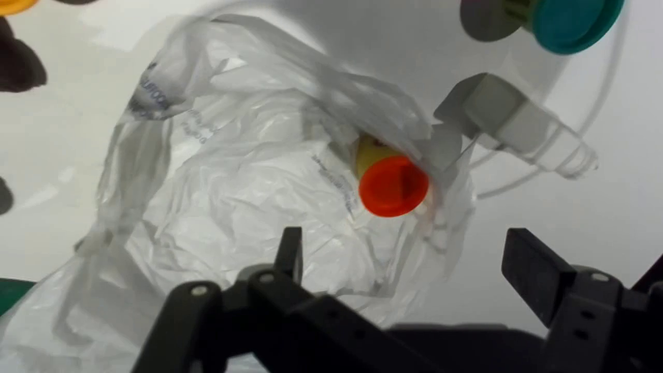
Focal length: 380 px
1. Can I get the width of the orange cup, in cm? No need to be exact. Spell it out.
six centimetres
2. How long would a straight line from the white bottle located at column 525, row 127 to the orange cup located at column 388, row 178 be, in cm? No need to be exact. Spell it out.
ten centimetres
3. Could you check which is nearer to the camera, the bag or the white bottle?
the white bottle
